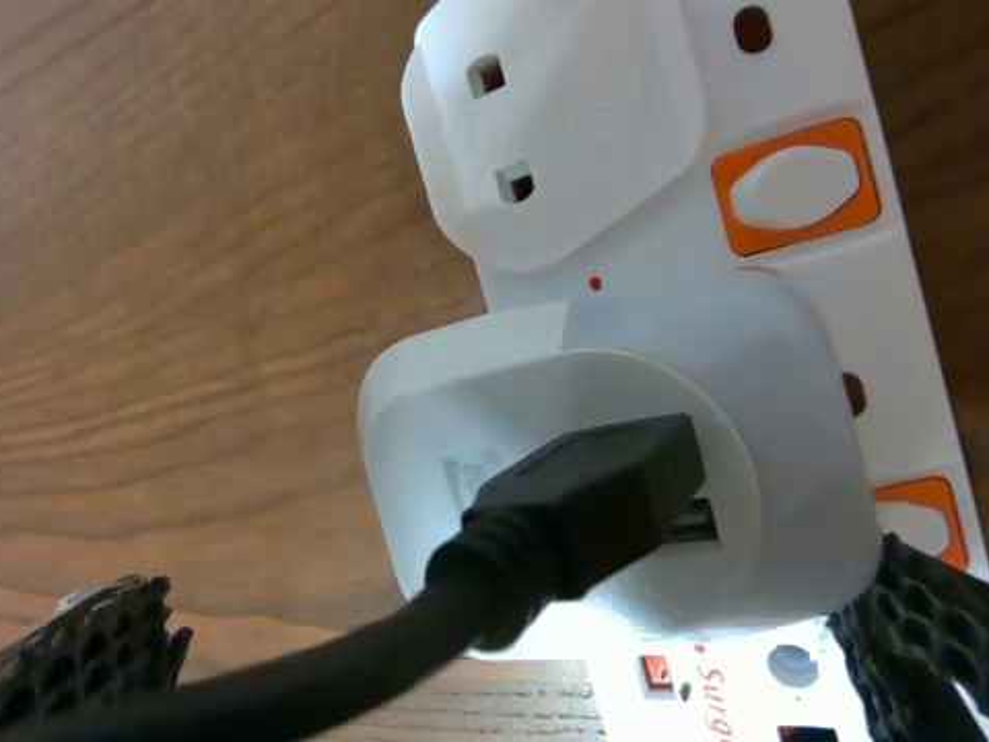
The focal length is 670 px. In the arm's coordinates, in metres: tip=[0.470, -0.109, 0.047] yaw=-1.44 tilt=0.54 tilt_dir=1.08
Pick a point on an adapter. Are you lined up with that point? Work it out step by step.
Adapter: at (806, 454)
Spot straight below the gripper: (589, 501)
Gap right in the picture ≈ 0.041 m
Gap up in the picture ≈ 0.028 m
Picture right, in the arm's axes = (cos(yaw), sin(yaw)) = (cos(-1.44), sin(-1.44)) = (0.130, -0.991)
Picture up, in the arm's axes = (-sin(yaw), cos(yaw)) = (0.991, 0.130)
Move = gap right × picture right + gap up × picture up = 0.041 × (0.130, -0.991) + 0.028 × (0.991, 0.130) = (0.033, -0.037) m
Goal = tip + move = (0.470, -0.109) + (0.033, -0.037) = (0.503, -0.146) m
Distance to move = √(0.033² + (-0.037)²) = 0.050 m
Lined up (within 0.02 m)? 0.050 ≥ 0.02, so no
